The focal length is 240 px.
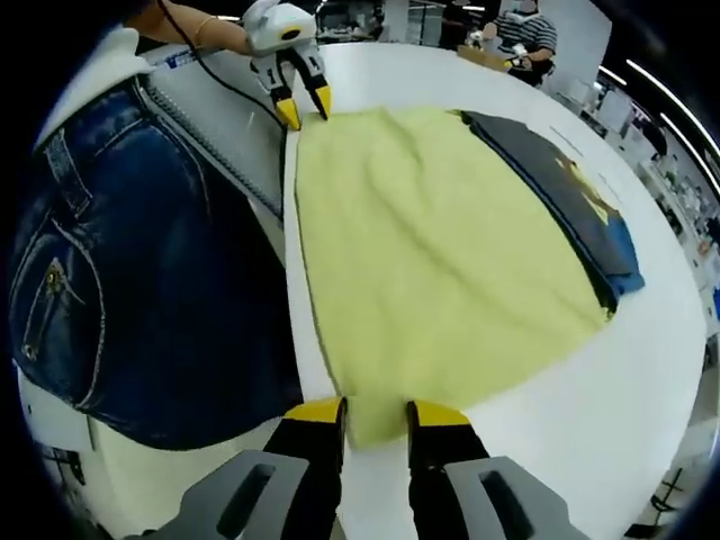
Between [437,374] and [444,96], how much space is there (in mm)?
469

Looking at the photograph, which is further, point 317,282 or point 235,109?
point 235,109

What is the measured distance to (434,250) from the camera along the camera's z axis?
0.518ft

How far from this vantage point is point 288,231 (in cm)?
16.8

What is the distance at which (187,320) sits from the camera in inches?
4.79

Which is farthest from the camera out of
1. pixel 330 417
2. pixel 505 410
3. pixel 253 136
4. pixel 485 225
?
pixel 253 136

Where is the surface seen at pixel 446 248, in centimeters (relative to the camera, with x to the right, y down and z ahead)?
(5.2, -2.8, 15.9)

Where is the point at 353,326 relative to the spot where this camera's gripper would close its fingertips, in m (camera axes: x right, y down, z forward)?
(-0.022, -0.033, 0.005)

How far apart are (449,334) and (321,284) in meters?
0.08

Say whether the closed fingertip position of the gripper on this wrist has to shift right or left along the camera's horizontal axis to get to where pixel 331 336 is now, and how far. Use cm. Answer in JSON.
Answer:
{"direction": "left", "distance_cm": 3.4}

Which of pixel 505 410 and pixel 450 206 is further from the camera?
pixel 450 206

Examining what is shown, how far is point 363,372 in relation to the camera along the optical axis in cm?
12.2

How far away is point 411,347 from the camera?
0.422 ft

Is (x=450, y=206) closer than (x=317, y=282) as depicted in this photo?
No

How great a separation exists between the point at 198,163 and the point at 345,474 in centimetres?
21.8

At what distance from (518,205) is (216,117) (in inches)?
11.26

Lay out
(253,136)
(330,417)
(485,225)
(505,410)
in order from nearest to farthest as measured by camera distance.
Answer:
1. (330,417)
2. (505,410)
3. (485,225)
4. (253,136)

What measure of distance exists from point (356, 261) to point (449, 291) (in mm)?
62

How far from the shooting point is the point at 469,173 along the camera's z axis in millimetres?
201

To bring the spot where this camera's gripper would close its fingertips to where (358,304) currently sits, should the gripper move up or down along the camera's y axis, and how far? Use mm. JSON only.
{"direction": "up", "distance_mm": 46}

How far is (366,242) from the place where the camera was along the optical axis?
0.16 metres

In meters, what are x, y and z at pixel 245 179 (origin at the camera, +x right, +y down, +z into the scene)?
(-0.101, -0.087, 0.156)

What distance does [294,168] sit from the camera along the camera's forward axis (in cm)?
20.5

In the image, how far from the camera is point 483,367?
0.405 feet

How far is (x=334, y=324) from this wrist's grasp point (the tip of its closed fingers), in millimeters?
48

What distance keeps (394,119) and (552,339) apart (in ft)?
0.96

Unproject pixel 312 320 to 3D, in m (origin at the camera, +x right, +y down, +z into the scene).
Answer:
(-0.035, 0.019, 0.135)
